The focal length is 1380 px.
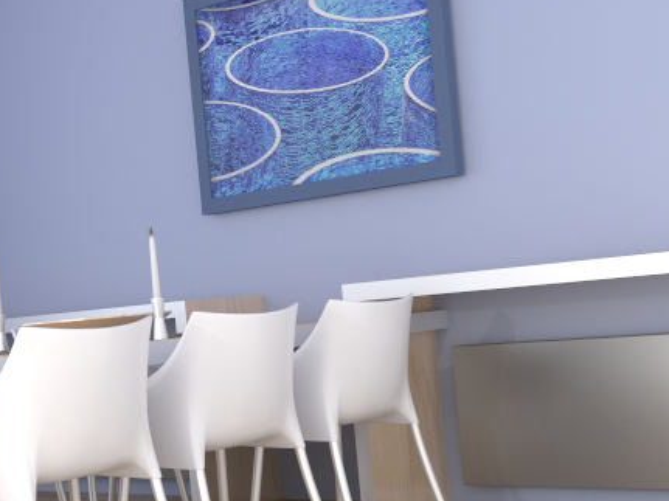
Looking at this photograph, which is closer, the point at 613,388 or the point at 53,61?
the point at 613,388

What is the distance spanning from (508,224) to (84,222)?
2.23 m

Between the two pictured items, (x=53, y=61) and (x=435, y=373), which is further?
(x=53, y=61)

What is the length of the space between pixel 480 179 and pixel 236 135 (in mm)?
1125

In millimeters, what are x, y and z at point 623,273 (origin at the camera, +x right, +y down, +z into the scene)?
(850, 71, 4143)

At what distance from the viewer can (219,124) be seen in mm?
5652

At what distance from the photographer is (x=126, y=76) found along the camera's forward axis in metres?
6.08

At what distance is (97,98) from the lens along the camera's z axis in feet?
20.3

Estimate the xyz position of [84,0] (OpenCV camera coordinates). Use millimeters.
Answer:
(-1131, -1129, 6232)

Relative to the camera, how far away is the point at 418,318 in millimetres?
4926

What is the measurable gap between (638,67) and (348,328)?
4.34 feet

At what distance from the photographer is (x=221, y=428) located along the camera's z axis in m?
3.76

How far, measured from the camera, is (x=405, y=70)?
5.08m

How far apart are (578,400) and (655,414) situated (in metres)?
0.28

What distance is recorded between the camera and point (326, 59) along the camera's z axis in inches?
209

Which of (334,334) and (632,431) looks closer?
(334,334)

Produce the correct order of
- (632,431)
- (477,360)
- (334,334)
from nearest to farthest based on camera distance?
1. (334,334)
2. (632,431)
3. (477,360)

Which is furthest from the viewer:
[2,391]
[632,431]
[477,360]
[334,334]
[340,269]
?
[340,269]

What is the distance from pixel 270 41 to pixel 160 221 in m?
0.99

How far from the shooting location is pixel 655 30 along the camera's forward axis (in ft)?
15.0

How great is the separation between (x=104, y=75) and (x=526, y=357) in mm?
2471

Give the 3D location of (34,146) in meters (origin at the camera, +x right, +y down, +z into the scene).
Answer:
(-1.42, -0.49, 6.48)

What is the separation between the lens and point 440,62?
4.99 m
